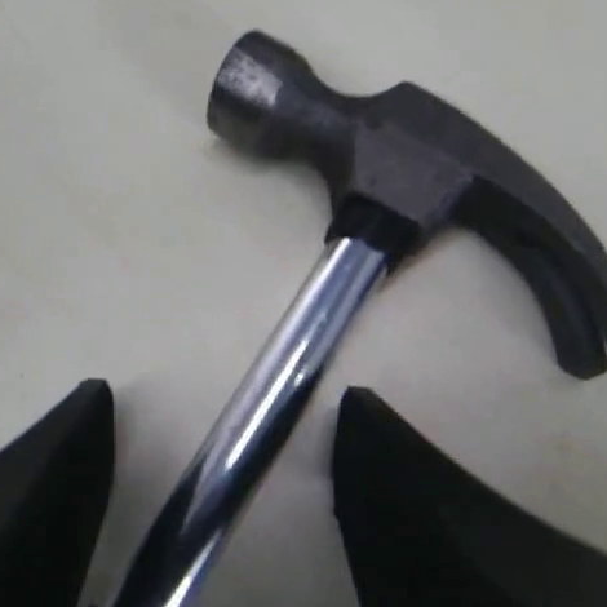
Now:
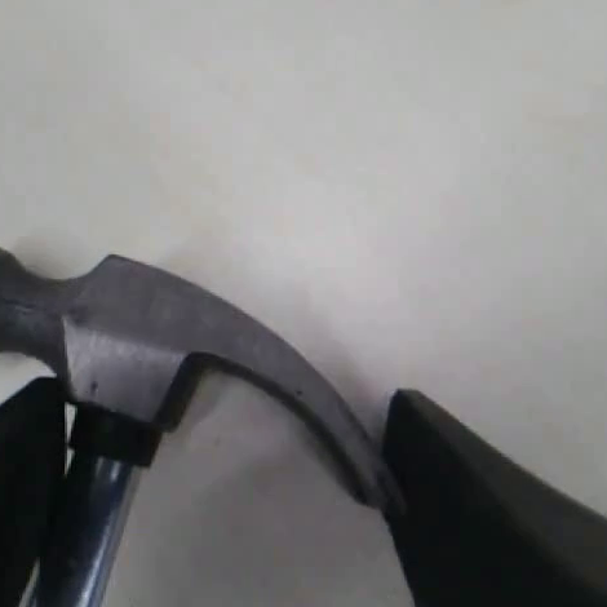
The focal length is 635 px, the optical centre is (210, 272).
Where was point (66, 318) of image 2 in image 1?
moved
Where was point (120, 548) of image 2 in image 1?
on the gripper
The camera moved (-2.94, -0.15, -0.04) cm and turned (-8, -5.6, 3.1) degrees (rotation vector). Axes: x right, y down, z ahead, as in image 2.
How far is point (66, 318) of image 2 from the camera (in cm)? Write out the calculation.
Match in image 1: it moved, so can't triangulate
Depth ≈ 10.6 cm
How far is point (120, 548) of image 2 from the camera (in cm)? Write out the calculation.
Match in image 1: it moves with the camera, so can't triangulate
Depth ≈ 6.4 cm
